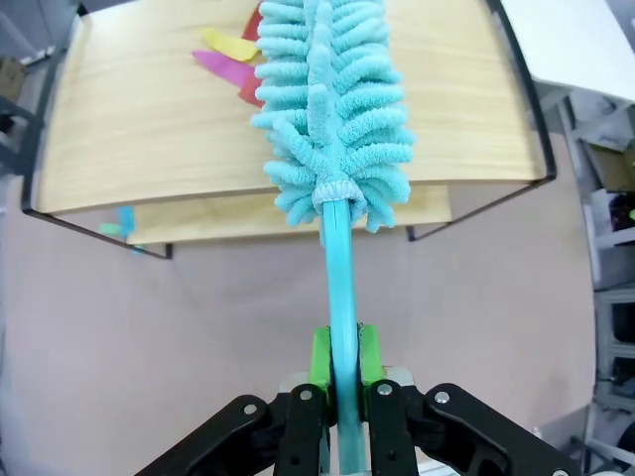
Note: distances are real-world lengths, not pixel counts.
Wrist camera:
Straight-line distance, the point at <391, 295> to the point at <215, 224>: 30.8 cm.
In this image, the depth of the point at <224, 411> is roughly 9.9 cm.
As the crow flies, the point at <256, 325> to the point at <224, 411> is 46.1 cm.
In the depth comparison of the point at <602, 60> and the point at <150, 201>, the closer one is the point at <150, 201>.
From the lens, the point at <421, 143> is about 24.2 cm away.
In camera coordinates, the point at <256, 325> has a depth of 54.7 cm.
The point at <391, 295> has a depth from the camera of 57.2 cm.
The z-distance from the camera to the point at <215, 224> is 40.3 cm.
